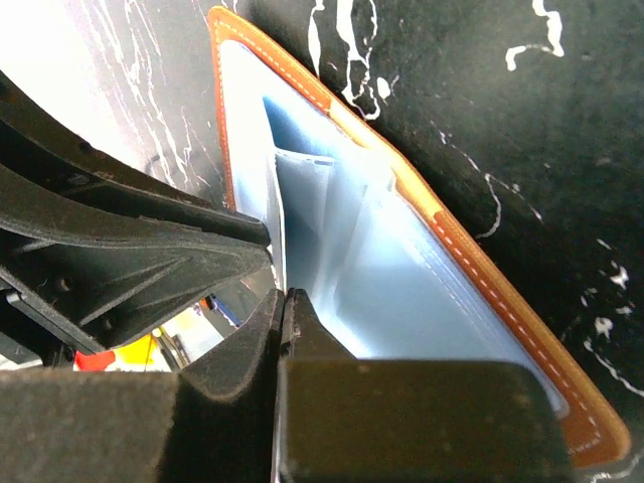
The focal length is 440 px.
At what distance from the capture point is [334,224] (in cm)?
14.2

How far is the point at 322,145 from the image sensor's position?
13.0cm

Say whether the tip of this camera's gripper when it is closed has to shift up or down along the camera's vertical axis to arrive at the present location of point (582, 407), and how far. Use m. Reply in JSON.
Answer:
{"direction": "down", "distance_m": 0.019}

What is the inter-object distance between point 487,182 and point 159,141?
0.796 ft

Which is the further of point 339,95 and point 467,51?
point 339,95

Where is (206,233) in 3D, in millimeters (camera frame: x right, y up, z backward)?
(-45, 3, -170)

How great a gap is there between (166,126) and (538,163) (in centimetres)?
22.6

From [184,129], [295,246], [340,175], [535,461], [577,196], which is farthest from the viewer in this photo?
[184,129]

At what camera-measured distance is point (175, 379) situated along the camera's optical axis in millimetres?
35

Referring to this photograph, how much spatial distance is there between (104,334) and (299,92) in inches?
4.95

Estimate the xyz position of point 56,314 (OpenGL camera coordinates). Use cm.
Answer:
(-9.4, -2.6, -15.0)

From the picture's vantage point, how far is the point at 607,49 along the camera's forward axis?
69 mm

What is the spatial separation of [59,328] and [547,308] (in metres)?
0.161

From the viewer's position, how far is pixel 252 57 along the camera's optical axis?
13.8 centimetres

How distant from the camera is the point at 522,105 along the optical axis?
84 mm

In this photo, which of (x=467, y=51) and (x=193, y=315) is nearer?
(x=467, y=51)

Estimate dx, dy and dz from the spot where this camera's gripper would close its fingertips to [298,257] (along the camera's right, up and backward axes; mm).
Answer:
(4, 13, -13)

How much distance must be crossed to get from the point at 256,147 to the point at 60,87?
0.467 metres

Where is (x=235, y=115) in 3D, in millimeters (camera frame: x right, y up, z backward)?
(-32, 47, -161)

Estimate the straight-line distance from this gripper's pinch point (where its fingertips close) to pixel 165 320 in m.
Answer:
0.067

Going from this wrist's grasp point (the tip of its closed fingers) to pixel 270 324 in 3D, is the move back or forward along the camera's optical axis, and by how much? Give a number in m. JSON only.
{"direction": "back", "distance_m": 0.043}

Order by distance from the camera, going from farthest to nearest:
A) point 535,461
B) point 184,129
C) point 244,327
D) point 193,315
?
point 193,315
point 184,129
point 244,327
point 535,461

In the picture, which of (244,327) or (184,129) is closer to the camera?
(244,327)

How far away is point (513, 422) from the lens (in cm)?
3.1

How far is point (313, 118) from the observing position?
5.07 inches

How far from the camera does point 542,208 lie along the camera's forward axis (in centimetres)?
9.1

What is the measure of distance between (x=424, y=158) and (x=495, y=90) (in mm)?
26
